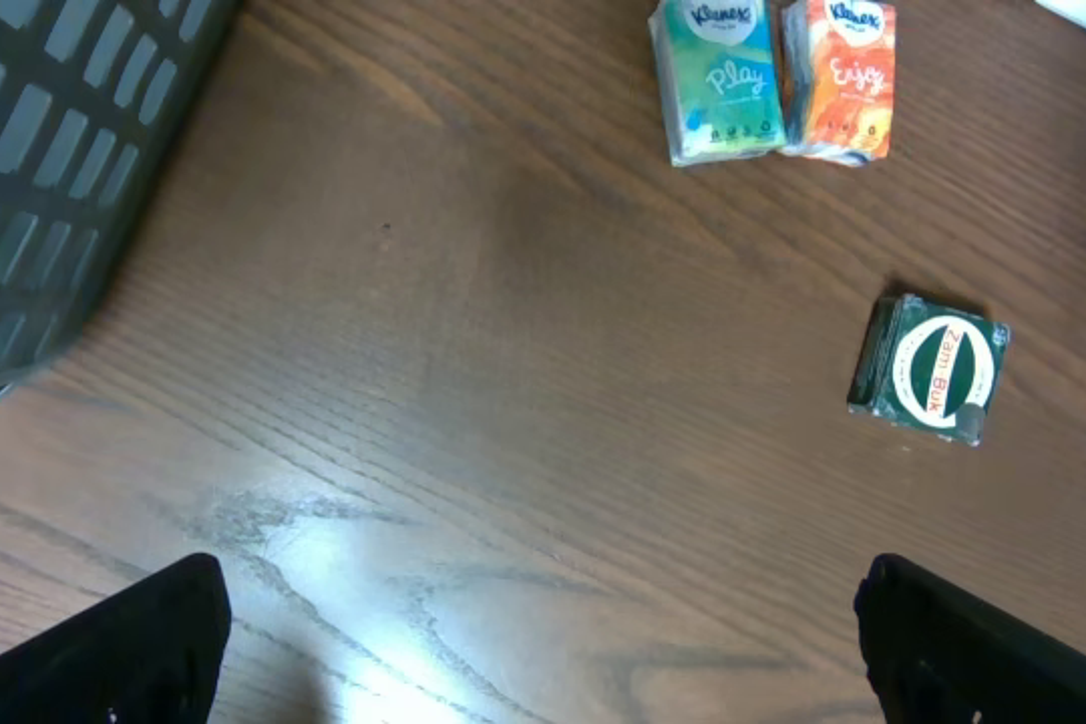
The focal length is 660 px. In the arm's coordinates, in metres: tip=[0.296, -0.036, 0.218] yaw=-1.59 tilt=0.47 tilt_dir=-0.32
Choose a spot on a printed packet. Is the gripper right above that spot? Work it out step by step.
Printed packet: pixel (839, 31)
Going straight down, the gripper lands at: (467, 426)
Error right in the picture ≈ 0.169 m
Error up in the picture ≈ 0.188 m
Picture right, in the arm's axes = (cos(yaw), sin(yaw)) = (cos(-1.59), sin(-1.59)) = (-0.019, -1.000)
Picture up, in the arm's axes = (-sin(yaw), cos(yaw)) = (1.000, -0.019)
Move = error right × picture right + error up × picture up = 0.169 × (-0.019, -1.000) + 0.188 × (1.000, -0.019) = (0.185, -0.173) m
Target = tip + move = (0.296, -0.036) + (0.185, -0.173) = (0.481, -0.209) m
Distance to move = √(0.185² + (-0.173)²) = 0.253 m
Lined up (within 0.02 m)? 0.253 ≥ 0.02, so no
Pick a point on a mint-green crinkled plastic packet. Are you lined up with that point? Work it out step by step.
Mint-green crinkled plastic packet: pixel (718, 87)
Going straight down, the gripper lands at: (467, 426)
Error right in the picture ≈ 0.112 m
Error up in the picture ≈ 0.159 m
Picture right, in the arm's axes = (cos(yaw), sin(yaw)) = (cos(-1.59), sin(-1.59)) = (-0.019, -1.000)
Picture up, in the arm's axes = (-sin(yaw), cos(yaw)) = (1.000, -0.019)
Move = error right × picture right + error up × picture up = 0.112 × (-0.019, -1.000) + 0.159 × (1.000, -0.019) = (0.157, -0.115) m
Target = tip + move = (0.296, -0.036) + (0.157, -0.115) = (0.453, -0.151) m
Distance to move = √(0.157² + (-0.115)²) = 0.195 m
Lined up (within 0.02 m)? 0.195 ≥ 0.02, so no
